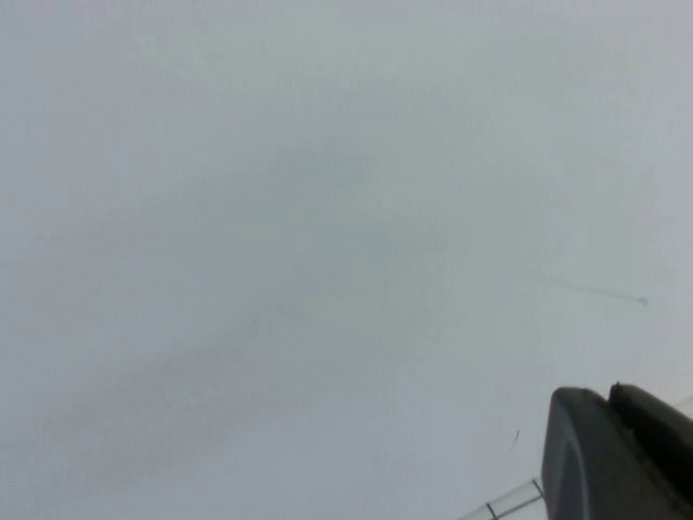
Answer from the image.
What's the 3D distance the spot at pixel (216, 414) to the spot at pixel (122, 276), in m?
Straight line: 0.120 metres.

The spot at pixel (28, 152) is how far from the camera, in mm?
Estimated at 272 millimetres.

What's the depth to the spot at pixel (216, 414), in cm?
I'd estimate 40.0 centimetres.

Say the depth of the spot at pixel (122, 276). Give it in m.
Roughly 0.321 metres.

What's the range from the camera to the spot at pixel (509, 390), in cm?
I'd say 51.3 centimetres.

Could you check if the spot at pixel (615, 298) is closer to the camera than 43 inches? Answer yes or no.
yes

